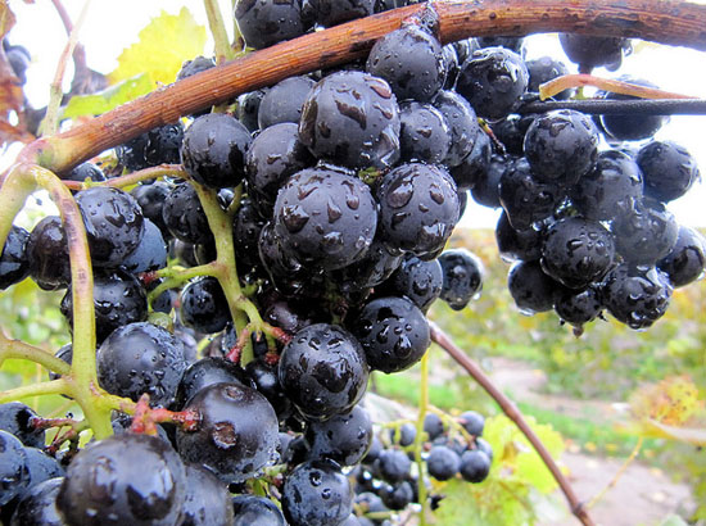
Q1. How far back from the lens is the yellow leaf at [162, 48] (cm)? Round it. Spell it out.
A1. Twenty-seven centimetres.

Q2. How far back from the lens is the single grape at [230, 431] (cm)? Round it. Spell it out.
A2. Fourteen centimetres.

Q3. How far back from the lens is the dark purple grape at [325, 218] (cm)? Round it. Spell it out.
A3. Fourteen centimetres.

